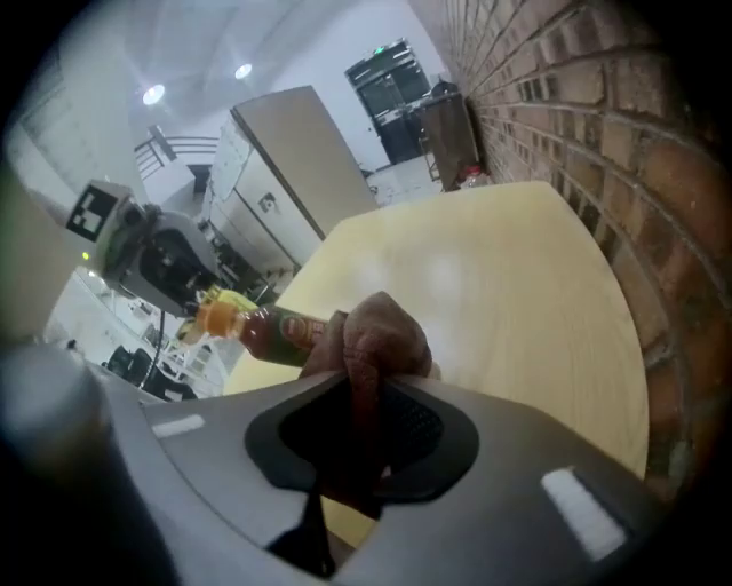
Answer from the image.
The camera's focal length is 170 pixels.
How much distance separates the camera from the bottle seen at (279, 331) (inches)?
5.5 inches
